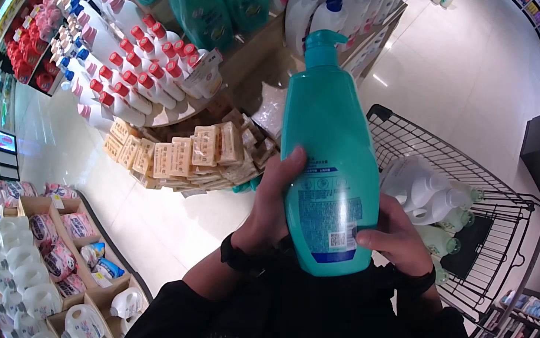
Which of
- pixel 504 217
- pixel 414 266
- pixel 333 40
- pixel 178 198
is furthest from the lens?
pixel 178 198

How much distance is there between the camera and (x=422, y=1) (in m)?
1.516

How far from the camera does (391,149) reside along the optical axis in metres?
0.840

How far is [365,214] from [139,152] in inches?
22.09

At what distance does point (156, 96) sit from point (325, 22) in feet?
1.361

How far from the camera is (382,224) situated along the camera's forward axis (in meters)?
0.243

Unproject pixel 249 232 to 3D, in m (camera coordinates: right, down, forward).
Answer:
(-0.025, 0.071, 0.252)

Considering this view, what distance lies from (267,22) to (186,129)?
42.2cm

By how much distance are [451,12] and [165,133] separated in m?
2.937

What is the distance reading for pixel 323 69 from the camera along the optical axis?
20.7cm

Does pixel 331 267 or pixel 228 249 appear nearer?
pixel 331 267

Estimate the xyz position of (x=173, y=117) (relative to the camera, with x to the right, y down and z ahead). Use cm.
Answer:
(-23.5, -11.9, 50.2)

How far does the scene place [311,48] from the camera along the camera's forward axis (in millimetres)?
208

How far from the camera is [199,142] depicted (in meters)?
0.488

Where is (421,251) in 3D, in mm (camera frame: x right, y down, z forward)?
(177, 102, 217)

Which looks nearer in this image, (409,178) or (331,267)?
(331,267)

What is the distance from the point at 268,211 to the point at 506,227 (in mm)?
906

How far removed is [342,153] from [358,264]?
128 mm

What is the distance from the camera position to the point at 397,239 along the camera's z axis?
0.663ft

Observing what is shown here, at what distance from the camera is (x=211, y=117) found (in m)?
0.709

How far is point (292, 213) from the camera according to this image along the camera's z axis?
22.8 cm

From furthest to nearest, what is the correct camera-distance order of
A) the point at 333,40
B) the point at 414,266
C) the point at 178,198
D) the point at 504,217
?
1. the point at 178,198
2. the point at 504,217
3. the point at 414,266
4. the point at 333,40
